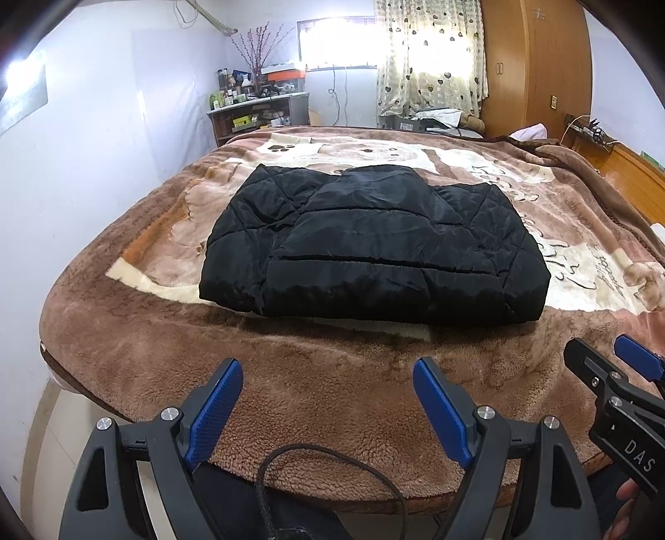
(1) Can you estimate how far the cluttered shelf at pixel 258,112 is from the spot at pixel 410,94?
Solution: 122.3 cm
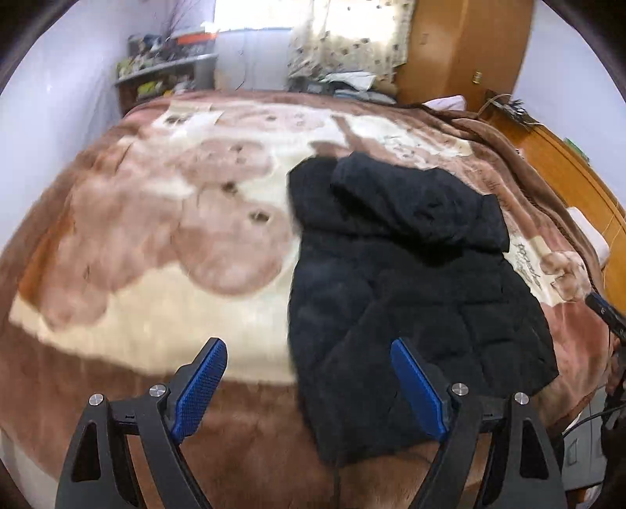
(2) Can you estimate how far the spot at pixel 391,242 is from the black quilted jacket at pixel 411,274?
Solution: 6.3 cm
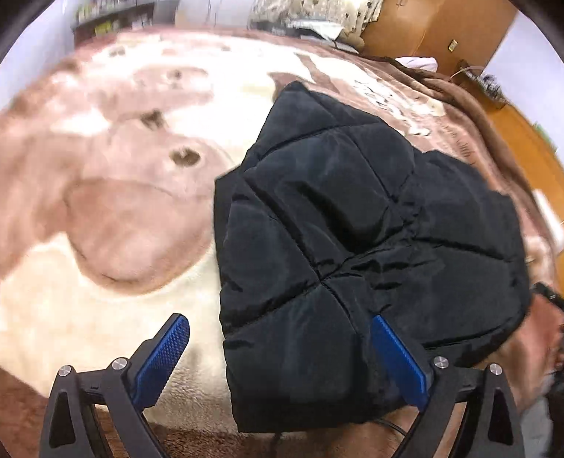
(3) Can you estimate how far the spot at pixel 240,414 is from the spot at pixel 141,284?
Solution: 14.6 cm
